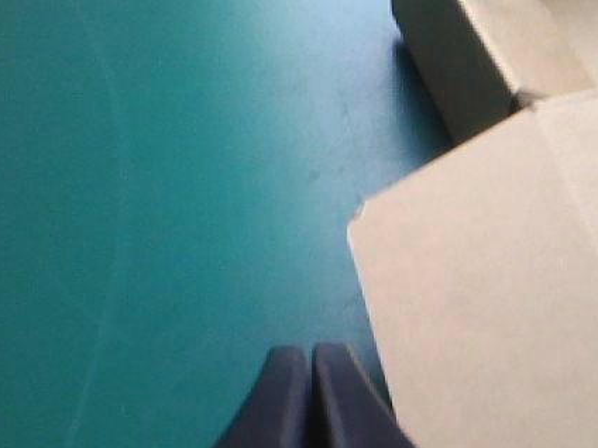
### For this image, determine the depth of the surface at x=263, y=320.
37.1cm.

### The surface at x=57, y=258 — depth?
40.7cm.

### The surface at x=229, y=148 or the surface at x=193, y=297, farther from camera?
The surface at x=229, y=148.

### Tell me if the surface at x=227, y=147 is nearer to the camera than 30cm.
No.

### how about the surface at x=181, y=185, is it farther than 63cm from the camera
No.

